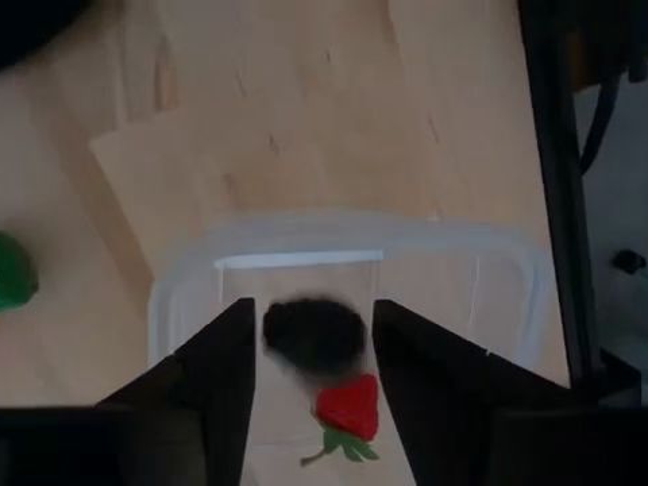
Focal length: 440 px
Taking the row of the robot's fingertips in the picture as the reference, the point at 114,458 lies below it.
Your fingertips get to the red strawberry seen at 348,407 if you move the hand 2.8 cm right, 10.6 cm down and 9.6 cm forward.
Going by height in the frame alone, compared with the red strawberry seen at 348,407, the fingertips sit higher.
